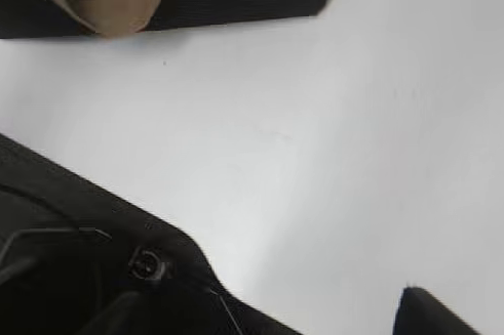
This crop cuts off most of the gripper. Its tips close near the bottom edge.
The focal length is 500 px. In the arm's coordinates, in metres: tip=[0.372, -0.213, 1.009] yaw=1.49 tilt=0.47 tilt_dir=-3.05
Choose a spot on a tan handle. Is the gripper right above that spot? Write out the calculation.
Tan handle: pixel (108, 17)
Where the gripper would land: (296, 274)
Offset right in the image ≈ -0.109 m
Offset up in the image ≈ 0.156 m
Image right, in the arm's axes = (cos(yaw), sin(yaw)) = (cos(1.49), sin(1.49)) = (0.081, 0.997)
Image up, in the arm's axes = (-sin(yaw), cos(yaw)) = (-0.997, 0.081)
Move = offset right · image right + offset up · image up = -0.109 · (0.081, 0.997) + 0.156 · (-0.997, 0.081) = (-0.164, -0.096) m
New position = tip + move = (0.372, -0.213) + (-0.164, -0.096) = (0.208, -0.309) m
Length of the move = √((-0.164)² + (-0.096)²) = 0.190 m
Lined up (within 0.02 m)? 0.190 ≥ 0.02, so no
